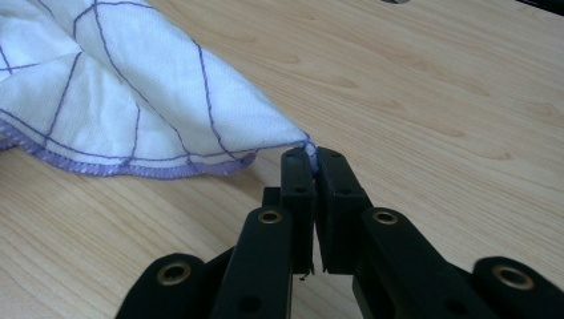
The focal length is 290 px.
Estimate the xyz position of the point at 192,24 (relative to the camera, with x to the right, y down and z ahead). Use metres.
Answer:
(-0.076, -0.114, 0.244)

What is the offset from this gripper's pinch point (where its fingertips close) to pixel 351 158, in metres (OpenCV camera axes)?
(0.036, -0.007, 0.072)

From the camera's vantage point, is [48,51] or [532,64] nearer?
[48,51]

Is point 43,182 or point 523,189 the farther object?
point 523,189

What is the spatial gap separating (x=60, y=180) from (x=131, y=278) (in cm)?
7.1

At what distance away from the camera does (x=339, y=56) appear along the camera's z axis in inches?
9.47

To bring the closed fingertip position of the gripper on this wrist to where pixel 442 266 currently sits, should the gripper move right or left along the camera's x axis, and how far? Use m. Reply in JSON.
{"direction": "right", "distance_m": 0.022}

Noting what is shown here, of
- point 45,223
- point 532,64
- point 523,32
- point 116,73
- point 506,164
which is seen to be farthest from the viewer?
point 523,32

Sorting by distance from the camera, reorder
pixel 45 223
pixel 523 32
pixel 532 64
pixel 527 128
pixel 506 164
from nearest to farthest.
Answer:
pixel 45 223, pixel 506 164, pixel 527 128, pixel 532 64, pixel 523 32

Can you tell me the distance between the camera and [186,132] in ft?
0.474

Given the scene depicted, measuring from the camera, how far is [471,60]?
257mm

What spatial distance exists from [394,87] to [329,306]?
0.169 m

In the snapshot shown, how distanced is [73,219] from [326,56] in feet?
0.676

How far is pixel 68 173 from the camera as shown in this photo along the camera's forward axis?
0.520ft

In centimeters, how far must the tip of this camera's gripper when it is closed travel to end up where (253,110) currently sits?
3.4

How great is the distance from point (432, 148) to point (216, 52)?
0.175 meters

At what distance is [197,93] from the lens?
0.127 m

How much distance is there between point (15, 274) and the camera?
5.09 inches

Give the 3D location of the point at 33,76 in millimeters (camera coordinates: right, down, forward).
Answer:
(-148, -50, 172)

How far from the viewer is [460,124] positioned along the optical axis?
21.1cm

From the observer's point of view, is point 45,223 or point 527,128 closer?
point 45,223

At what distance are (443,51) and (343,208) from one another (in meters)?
0.252

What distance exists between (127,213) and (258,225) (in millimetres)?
111

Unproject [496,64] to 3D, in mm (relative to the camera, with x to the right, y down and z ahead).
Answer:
(193, -85, 257)

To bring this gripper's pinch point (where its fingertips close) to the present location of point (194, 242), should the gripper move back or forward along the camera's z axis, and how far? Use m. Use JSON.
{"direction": "forward", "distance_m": 0.033}

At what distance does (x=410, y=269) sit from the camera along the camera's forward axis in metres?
0.054

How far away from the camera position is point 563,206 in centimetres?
17.9
